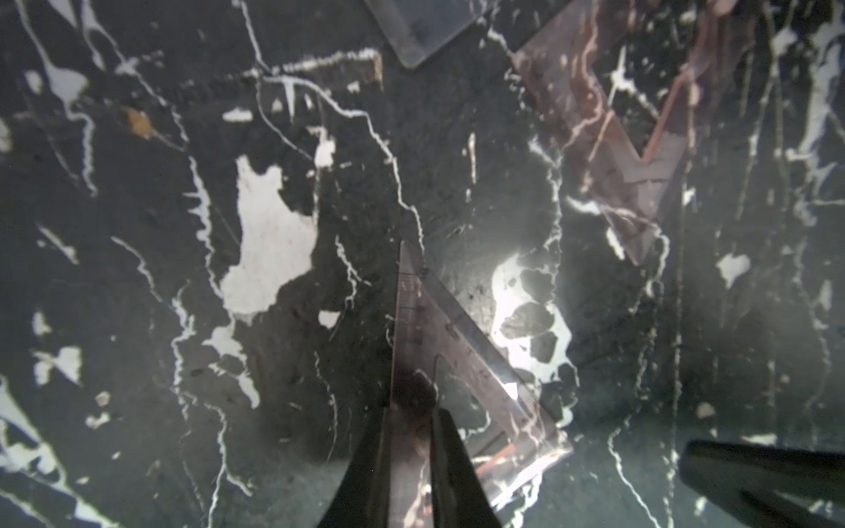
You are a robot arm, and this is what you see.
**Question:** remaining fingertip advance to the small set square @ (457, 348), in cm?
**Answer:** 0.9

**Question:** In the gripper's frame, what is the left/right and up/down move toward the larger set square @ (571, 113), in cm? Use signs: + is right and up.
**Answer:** (4.4, 8.5)

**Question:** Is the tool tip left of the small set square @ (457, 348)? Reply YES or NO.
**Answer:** YES.

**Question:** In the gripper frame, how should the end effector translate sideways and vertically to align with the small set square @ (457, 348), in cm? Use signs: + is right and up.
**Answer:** (1.4, 2.2)

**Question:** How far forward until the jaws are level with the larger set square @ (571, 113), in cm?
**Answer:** 2.7

